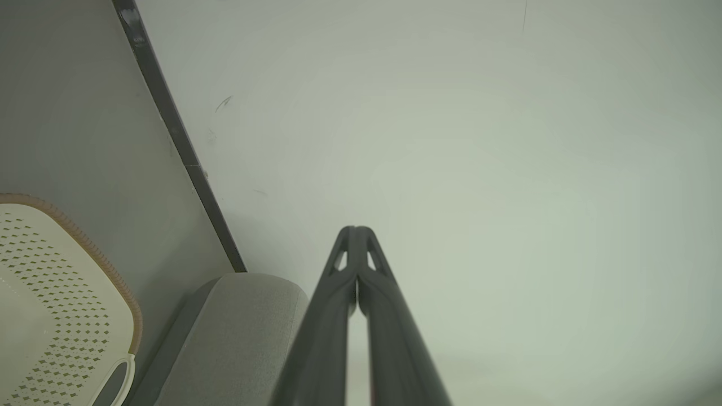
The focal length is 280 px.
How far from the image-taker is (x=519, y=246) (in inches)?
37.93

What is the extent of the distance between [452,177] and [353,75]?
1.327 ft

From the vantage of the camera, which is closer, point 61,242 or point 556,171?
point 61,242

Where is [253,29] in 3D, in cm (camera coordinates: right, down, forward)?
(-25.5, -44.2, 64.2)

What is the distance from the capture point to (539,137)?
2.501 feet

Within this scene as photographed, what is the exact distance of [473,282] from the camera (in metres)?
1.059

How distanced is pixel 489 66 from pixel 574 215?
0.579 meters

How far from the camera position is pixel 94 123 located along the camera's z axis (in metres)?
0.547

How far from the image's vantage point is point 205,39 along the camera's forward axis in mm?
650

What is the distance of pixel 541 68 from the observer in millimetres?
670

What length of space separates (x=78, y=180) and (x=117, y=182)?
8.9 centimetres

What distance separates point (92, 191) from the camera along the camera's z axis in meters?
0.543

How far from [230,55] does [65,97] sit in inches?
13.54

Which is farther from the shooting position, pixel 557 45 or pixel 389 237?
pixel 389 237

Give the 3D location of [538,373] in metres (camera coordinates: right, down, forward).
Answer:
(0.912, 0.809, 1.375)

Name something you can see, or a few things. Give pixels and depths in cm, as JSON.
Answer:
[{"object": "basket", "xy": [62, 304], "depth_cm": 39.6}]

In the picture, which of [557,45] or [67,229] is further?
[557,45]

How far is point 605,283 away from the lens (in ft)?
3.416
